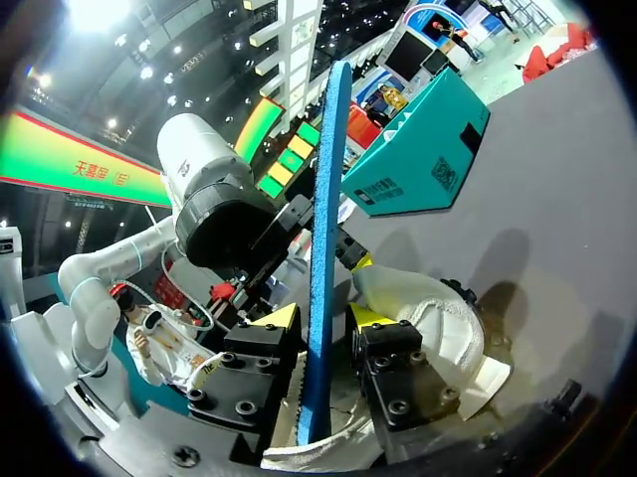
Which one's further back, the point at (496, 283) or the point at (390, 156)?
point at (390, 156)
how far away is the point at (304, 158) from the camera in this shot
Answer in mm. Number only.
7567
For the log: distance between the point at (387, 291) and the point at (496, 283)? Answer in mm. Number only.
132
